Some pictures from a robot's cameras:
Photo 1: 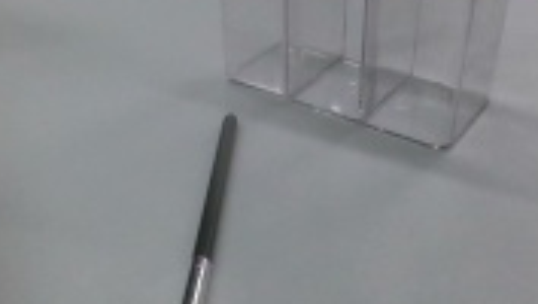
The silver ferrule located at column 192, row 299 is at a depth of 8.9 inches.
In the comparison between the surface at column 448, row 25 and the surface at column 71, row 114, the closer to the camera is the surface at column 448, row 25.
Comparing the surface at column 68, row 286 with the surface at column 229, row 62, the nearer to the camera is the surface at column 68, row 286.
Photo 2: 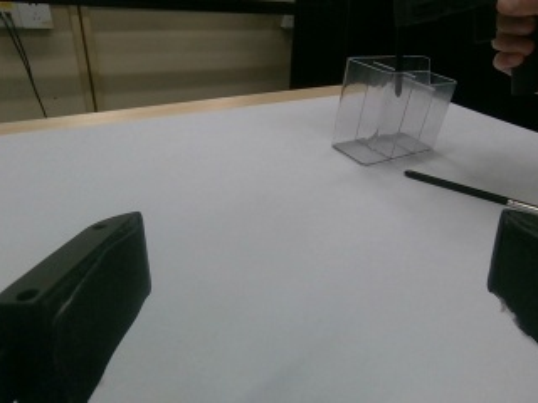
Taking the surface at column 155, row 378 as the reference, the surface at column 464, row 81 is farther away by 31.2 inches.
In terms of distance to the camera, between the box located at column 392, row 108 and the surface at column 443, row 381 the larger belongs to the box located at column 392, row 108.
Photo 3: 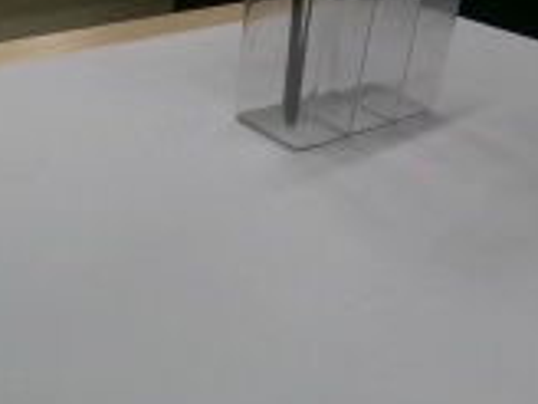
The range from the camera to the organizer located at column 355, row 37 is 15.6 inches.
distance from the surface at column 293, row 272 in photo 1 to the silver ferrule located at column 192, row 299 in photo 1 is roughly 1.5 inches
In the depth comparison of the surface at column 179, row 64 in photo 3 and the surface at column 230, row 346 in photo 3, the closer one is the surface at column 230, row 346 in photo 3.
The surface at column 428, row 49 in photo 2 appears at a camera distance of 40.6 inches.
